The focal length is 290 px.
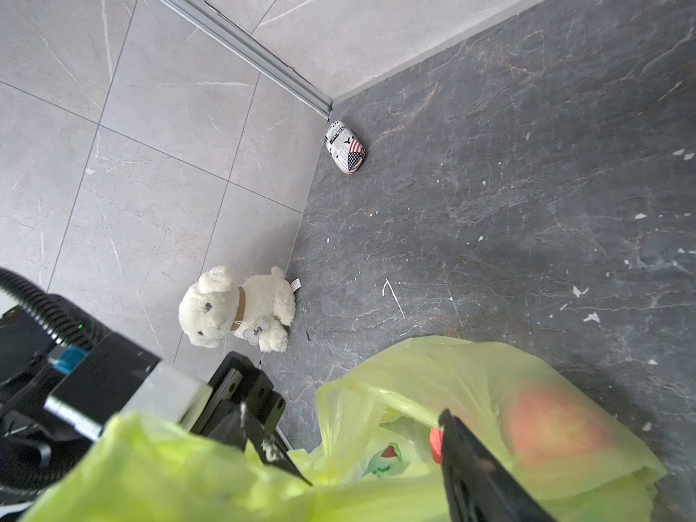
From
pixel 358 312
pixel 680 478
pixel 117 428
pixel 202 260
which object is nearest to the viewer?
pixel 117 428

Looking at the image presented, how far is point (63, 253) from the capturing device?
0.56 metres

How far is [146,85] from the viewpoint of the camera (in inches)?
23.50

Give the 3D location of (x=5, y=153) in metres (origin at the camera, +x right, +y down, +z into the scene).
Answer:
(-0.589, -0.172, 0.496)

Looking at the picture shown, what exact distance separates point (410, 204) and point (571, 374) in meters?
0.29

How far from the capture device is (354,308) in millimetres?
508

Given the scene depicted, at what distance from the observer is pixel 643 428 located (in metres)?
0.23

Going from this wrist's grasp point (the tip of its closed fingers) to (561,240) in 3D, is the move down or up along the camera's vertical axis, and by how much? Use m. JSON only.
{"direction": "up", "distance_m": 0.070}

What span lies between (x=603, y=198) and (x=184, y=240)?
2.416 ft

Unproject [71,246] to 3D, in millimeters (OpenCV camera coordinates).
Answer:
(-535, -26, 560)

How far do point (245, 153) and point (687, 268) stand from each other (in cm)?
76.4

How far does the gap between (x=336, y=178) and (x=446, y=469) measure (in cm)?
61.7

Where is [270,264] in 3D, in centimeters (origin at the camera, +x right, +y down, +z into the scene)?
(-21.4, 0.9, 80.0)

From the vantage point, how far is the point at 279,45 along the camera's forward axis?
66.2 centimetres

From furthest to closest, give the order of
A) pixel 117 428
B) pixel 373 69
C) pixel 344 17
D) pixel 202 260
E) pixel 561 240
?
pixel 202 260, pixel 373 69, pixel 344 17, pixel 561 240, pixel 117 428

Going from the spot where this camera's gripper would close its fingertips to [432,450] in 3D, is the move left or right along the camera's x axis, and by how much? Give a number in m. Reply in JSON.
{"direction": "right", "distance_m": 0.071}

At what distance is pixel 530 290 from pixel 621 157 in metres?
0.14

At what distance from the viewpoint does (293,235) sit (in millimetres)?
830

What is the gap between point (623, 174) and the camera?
269 mm

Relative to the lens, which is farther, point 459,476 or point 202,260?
point 202,260

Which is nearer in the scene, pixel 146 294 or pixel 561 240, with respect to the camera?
pixel 561 240

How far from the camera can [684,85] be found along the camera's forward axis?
0.25 meters

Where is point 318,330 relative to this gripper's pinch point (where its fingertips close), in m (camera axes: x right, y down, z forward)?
(-0.060, 0.077, 0.482)

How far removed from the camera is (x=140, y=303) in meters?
0.64

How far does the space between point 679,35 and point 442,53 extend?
0.30 meters

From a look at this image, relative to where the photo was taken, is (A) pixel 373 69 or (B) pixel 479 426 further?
(A) pixel 373 69

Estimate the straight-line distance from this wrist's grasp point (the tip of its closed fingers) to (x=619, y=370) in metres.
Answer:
0.27
